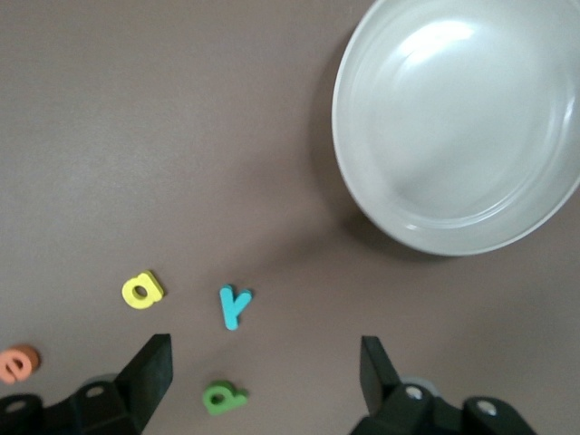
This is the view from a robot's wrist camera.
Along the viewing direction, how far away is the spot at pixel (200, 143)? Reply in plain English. Measured from the camera, the spot at pixel (200, 143) is 248 mm away.
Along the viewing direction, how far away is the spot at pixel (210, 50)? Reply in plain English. Measured from the camera, the spot at pixel (210, 50) is 236 mm away.
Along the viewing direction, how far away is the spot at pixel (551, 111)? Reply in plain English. Measured from the camera, the spot at pixel (551, 111) is 258 mm away.
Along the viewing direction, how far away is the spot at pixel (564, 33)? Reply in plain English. Measured from the camera, the spot at pixel (564, 33) is 241 mm away.
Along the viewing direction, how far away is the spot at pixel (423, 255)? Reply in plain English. Measured from the camera, the spot at pixel (423, 255) is 282 mm away.
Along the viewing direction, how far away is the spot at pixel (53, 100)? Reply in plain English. Measured from the camera, the spot at pixel (53, 100) is 233 mm away.
